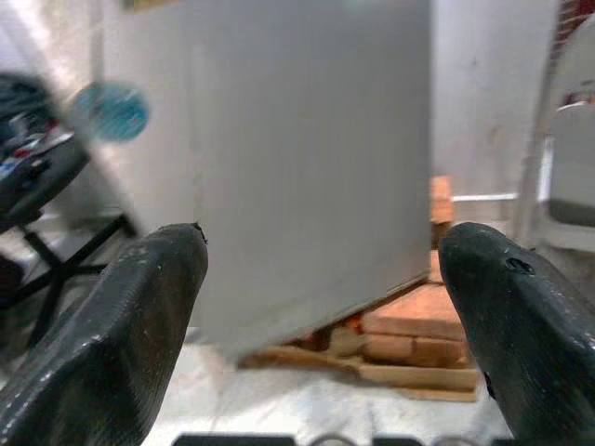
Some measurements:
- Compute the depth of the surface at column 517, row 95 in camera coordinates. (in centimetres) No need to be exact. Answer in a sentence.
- The surface at column 517, row 95 is at a depth of 90 centimetres.
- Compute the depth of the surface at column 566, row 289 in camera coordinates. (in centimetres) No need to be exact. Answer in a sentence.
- The surface at column 566, row 289 is at a depth of 7 centimetres.
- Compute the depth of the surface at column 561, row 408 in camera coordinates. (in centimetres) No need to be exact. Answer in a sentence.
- The surface at column 561, row 408 is at a depth of 6 centimetres.
